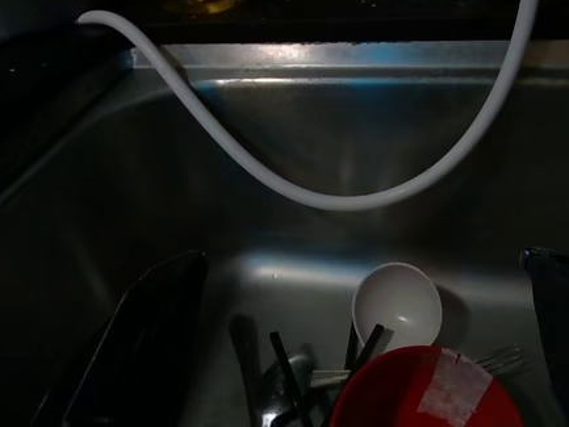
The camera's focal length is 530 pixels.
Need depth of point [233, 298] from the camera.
19.1 inches
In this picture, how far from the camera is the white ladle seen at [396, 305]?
16.4 inches
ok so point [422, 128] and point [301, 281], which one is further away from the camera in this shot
point [301, 281]
